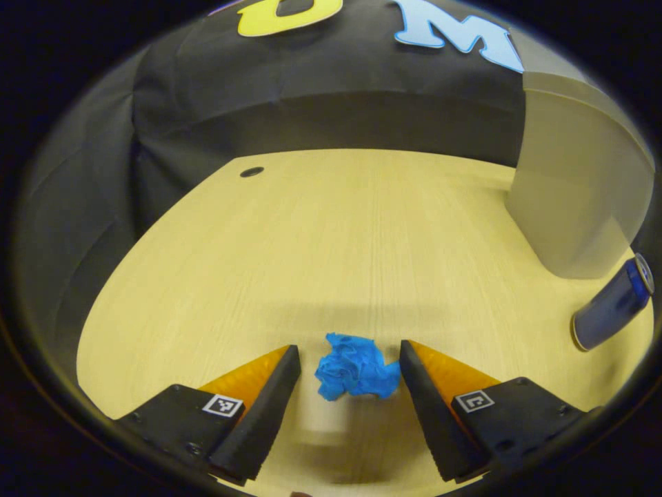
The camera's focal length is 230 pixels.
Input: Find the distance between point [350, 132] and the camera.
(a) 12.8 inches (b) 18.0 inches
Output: b
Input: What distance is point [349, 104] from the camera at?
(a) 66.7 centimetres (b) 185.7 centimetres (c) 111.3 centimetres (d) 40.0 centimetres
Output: d
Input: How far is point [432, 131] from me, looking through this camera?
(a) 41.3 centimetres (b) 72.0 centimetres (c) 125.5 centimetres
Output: a
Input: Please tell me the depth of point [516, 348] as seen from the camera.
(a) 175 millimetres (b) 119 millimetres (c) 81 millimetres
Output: b
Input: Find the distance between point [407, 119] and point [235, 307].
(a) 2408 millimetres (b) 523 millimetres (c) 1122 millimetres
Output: b
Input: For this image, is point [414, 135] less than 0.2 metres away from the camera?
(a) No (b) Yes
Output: a
